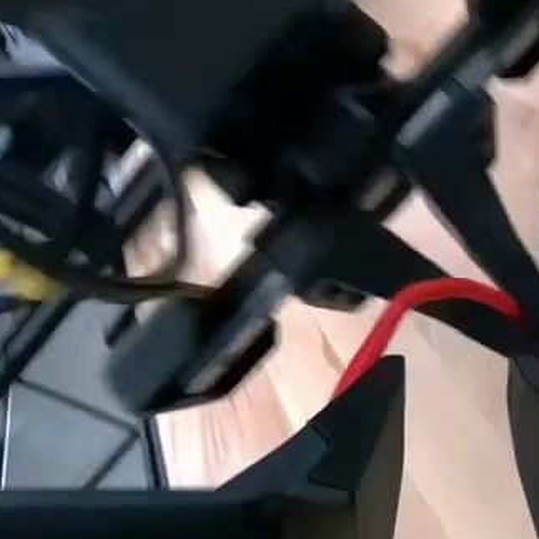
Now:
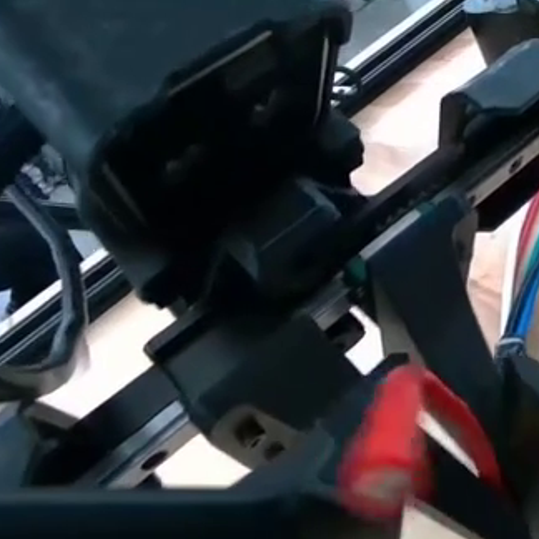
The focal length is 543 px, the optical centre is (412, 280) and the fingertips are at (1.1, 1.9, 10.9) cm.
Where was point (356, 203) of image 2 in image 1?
[392, 95]
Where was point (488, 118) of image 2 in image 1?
out of view
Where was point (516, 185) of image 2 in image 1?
out of view
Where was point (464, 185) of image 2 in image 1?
[492, 49]
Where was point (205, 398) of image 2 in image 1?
[297, 275]
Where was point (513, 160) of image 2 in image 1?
out of view
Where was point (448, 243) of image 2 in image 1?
[468, 131]
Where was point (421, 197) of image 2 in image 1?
[452, 71]
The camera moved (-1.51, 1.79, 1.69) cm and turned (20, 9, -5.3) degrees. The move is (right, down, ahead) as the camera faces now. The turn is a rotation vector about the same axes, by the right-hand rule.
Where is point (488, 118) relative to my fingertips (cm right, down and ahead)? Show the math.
Same point in image 1: out of view, so can't triangulate
Depth by eye ≈ 13.9 cm
Right of the camera = (x - centre x) · depth / focal length = (488 - 412) · 13.9 / 543 = 1.9 cm
Down from the camera = (y - centre y) · depth / focal length = (118 - 280) · 13.9 / 543 = -4.1 cm
Offset = (right, down, depth) - fingertips = (1.9, -4.1, 13.9) - (1.1, 1.9, 10.9) = (0.8, -6.0, 3.0) cm
Between the fingers? no
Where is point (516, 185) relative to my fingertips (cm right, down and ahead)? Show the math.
Same point in image 1: out of view, so can't triangulate
Depth by eye ≈ 17.9 cm
Right of the camera = (x - centre x) · depth / focal length = (516 - 412) · 17.9 / 543 = 3.4 cm
Down from the camera = (y - centre y) · depth / focal length = (185 - 280) · 17.9 / 543 = -3.1 cm
Offset = (right, down, depth) - fingertips = (3.4, -3.1, 17.9) - (1.1, 1.9, 10.9) = (2.3, -5.0, 7.0) cm
Between the fingers? no
